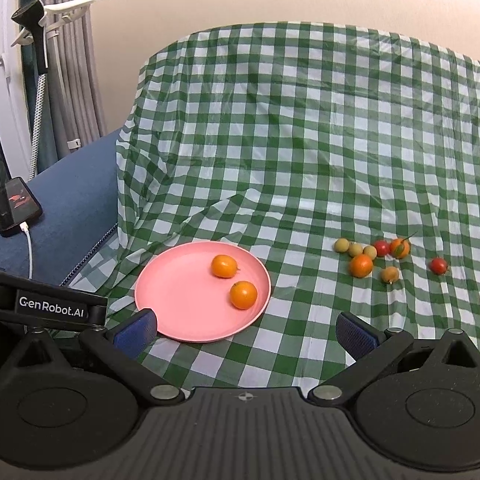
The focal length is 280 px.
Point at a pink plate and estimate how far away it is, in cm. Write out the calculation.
Location: (189, 300)
Endpoints: (134, 291), (270, 291)
Apparent span = 270 − 134 = 136 px
Actual span ≈ 19.7 cm
Distance from the camera = focal length × actual span / apparent span = 280 × 19.7 / 136 = 40.6 cm
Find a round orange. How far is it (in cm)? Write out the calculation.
Location: (242, 294)
Endpoints: (243, 280), (243, 309)
Apparent span = 309 − 280 = 29 px
Actual span ≈ 4.0 cm
Distance from the camera = focal length × actual span / apparent span = 280 × 4.0 / 29 = 38.6 cm
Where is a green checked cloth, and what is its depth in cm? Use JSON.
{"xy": [277, 140], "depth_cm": 61.3}
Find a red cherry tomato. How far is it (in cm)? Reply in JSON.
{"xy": [439, 265], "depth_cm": 41.9}
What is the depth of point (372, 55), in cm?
52.0
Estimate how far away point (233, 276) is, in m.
0.42
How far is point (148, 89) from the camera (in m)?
0.60
